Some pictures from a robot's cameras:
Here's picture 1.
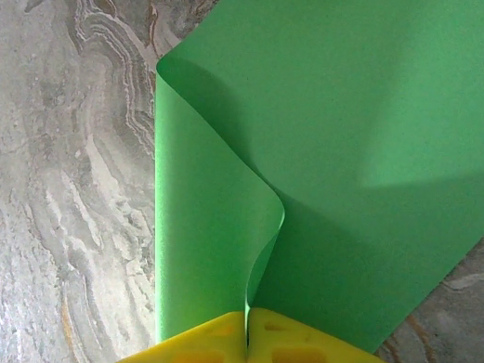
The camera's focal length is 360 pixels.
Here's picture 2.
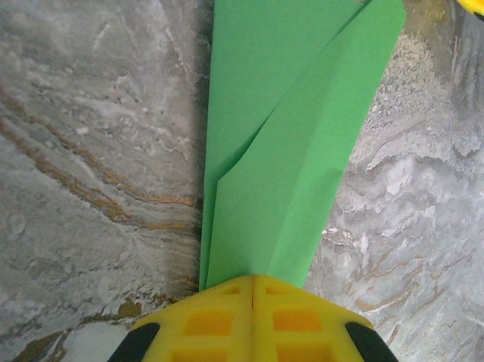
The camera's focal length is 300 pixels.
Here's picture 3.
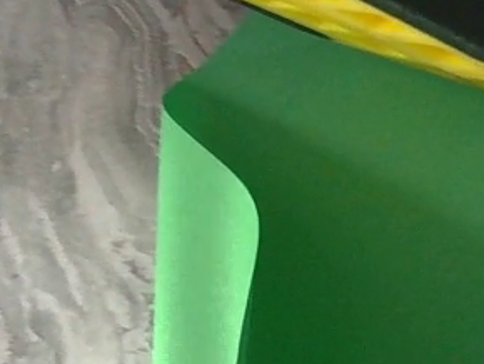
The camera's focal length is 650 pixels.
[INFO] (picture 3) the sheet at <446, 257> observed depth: 113 mm
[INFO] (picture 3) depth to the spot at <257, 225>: 126 mm
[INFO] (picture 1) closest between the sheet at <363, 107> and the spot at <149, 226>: the sheet at <363, 107>
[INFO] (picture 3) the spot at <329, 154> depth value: 126 mm
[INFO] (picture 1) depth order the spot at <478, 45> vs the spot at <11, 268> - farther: the spot at <11, 268>
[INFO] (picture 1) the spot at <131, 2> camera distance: 131 mm
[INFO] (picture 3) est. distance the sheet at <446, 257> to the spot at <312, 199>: 27 mm
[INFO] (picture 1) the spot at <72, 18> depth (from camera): 141 mm
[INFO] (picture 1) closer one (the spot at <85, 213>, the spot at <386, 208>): the spot at <386, 208>
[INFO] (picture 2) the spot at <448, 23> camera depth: 140 mm
